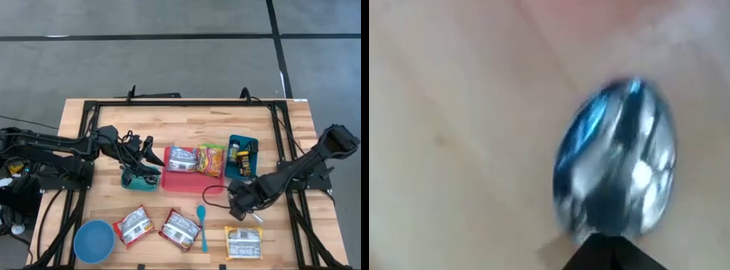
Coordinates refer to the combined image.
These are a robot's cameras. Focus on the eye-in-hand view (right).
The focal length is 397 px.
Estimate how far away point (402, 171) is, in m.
0.140
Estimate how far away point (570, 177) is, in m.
0.128
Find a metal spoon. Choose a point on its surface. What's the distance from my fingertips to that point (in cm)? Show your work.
Where the fingertips would meet: at (609, 252), depth ≈ 10.9 cm
Metal spoon: at (618, 157), depth ≈ 12.5 cm
Forward = object depth - fingertip depth = 12.5 - 10.9 = 1.6 cm
Right of the fingertips ≈ 0.4 cm
Down from the fingertips ≈ -2.7 cm
Total distance = sqrt(forward^2 + right^2 + down^2) = sqrt(1.6^2 + 0.4^2 + (-2.7)^2) = 3.2 cm
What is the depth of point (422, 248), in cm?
14.4
